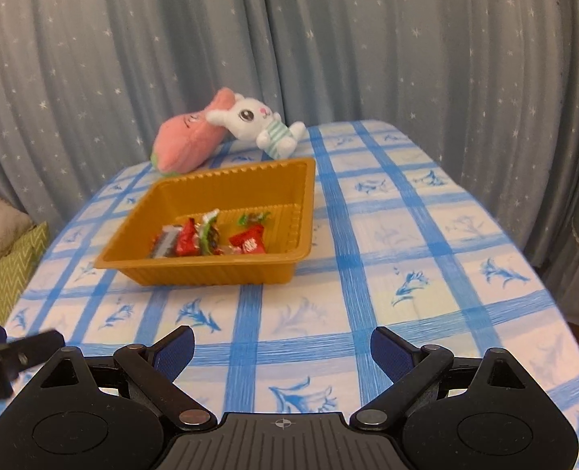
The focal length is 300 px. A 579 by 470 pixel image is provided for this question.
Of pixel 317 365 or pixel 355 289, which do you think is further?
pixel 355 289

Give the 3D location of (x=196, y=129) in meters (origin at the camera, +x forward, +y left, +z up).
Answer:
(0.593, 0.196, 0.226)

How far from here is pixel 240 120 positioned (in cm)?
54.9

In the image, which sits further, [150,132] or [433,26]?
[150,132]

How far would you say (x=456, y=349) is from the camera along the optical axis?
229 millimetres

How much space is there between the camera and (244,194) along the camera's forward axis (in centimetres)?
46.1

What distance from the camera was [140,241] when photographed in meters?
0.40

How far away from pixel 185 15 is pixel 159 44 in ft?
0.39

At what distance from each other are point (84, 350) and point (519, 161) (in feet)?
4.25

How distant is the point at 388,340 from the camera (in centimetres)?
10.8

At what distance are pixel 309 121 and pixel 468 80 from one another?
1.864 feet

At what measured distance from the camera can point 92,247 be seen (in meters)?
0.47

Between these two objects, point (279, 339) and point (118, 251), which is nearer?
point (279, 339)

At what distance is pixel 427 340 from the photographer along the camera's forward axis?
9.63 inches

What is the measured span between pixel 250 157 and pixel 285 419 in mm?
656

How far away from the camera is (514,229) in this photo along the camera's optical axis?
992 mm

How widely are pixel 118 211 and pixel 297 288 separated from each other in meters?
0.46

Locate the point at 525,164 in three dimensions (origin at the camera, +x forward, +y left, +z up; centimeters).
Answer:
(83.4, -86.2, 27.8)

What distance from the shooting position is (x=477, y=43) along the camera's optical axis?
0.68 metres

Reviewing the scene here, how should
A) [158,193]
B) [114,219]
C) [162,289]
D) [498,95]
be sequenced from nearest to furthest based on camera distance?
[162,289] → [158,193] → [114,219] → [498,95]

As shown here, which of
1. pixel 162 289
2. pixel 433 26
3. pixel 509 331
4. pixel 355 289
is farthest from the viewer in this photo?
pixel 433 26

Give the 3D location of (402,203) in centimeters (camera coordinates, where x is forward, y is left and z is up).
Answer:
(42.5, -16.8, 4.8)

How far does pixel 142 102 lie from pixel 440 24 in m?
0.89
